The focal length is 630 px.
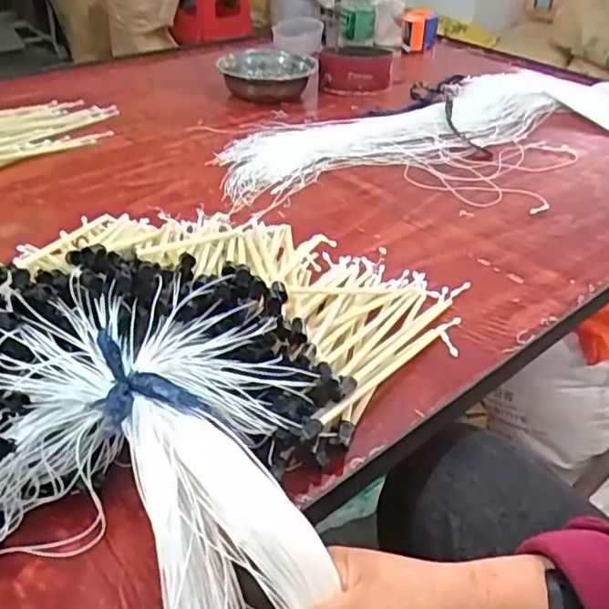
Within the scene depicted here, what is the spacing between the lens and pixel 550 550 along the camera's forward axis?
1.109 feet

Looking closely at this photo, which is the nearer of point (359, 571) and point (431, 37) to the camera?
point (359, 571)

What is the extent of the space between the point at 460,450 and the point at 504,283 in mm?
203

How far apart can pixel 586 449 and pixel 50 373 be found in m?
1.01

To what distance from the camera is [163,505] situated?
333mm

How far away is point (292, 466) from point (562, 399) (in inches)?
31.12

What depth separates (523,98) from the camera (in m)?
0.99

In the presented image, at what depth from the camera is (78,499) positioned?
1.254ft

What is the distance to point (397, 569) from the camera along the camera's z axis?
1.092 ft

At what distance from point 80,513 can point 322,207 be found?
0.44 meters

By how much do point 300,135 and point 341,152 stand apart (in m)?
0.07

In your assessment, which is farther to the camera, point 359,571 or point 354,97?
point 354,97

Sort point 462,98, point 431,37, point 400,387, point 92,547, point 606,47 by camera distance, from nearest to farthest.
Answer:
point 92,547 → point 400,387 → point 462,98 → point 431,37 → point 606,47

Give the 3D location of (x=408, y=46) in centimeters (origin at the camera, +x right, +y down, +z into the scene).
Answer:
(21.4, -52.8, 129.1)

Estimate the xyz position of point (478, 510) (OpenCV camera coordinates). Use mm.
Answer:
(119, 142, 432)

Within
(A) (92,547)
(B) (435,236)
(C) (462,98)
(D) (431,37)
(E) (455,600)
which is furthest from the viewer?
(D) (431,37)

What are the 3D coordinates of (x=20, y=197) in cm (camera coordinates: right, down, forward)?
(-31.7, -11.9, 70.3)

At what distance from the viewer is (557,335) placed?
0.56 metres

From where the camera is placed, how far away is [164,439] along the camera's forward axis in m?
0.35

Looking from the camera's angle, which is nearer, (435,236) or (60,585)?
(60,585)

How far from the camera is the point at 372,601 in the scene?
0.31 meters

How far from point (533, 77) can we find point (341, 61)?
0.34 meters

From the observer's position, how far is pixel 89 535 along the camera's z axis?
36.8 centimetres
